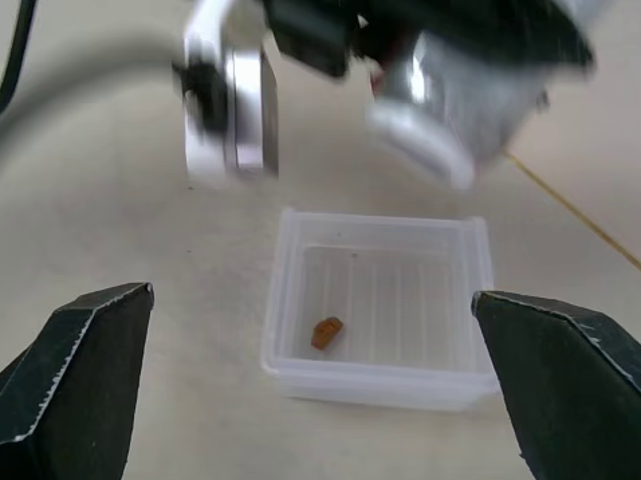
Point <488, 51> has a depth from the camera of 0.159 metres.
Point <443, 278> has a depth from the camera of 0.280 metres.
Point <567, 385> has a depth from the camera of 0.077 metres.
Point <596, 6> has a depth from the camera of 0.168 metres.
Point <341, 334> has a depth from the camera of 0.261 metres.
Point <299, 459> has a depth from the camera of 0.223 metres.
